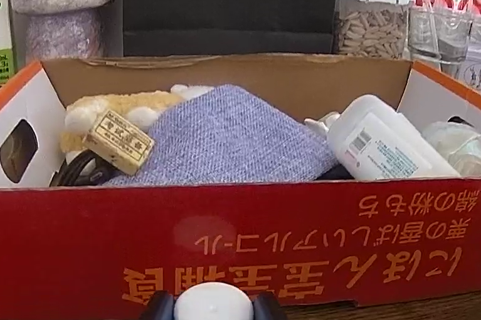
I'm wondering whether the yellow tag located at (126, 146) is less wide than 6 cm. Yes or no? Yes.
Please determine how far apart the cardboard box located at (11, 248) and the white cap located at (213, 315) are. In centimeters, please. 9.2
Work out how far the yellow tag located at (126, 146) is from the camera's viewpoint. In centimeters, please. 23.0
